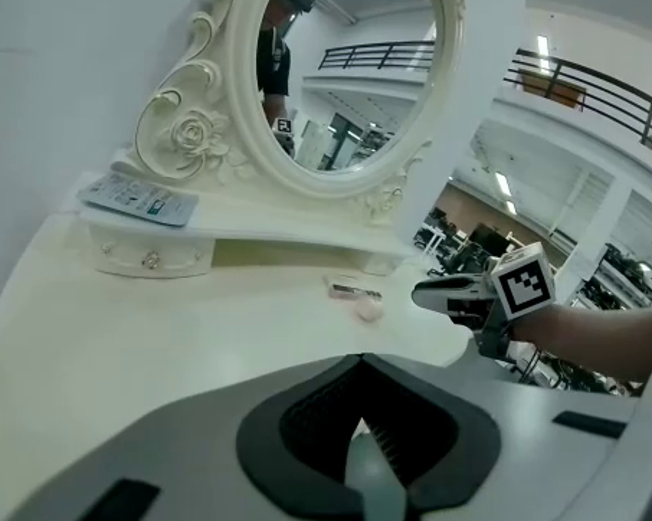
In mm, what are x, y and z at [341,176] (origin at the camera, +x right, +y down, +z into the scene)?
(36, -204, 503)

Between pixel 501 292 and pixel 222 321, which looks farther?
pixel 222 321

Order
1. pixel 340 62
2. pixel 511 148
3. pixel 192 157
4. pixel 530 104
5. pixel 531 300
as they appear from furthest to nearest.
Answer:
pixel 340 62 → pixel 511 148 → pixel 530 104 → pixel 192 157 → pixel 531 300

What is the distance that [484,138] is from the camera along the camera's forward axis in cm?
270.3

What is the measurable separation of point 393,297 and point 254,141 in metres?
0.47

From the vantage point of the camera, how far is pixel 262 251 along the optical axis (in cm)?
46.6

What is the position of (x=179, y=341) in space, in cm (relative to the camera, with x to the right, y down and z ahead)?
(-17.3, 9.5, 22.8)

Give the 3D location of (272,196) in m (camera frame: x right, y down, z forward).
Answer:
(-0.112, -0.132, 0.438)

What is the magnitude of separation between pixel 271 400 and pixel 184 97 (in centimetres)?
39.3

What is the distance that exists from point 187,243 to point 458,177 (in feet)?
16.13

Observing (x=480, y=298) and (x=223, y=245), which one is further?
(x=223, y=245)

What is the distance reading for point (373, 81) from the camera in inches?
141.12

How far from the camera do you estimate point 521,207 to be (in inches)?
129.28

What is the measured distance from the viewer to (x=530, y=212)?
3.17m

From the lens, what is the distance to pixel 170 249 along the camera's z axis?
0.872ft

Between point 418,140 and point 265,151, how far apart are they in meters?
0.43

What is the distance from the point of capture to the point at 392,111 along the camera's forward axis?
3594 mm

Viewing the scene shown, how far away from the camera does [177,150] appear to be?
0.29 m

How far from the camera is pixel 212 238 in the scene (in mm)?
287

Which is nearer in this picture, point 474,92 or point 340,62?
point 474,92

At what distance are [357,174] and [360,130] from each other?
4.45m

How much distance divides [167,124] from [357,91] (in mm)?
5086

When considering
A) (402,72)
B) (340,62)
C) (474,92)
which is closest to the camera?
(474,92)
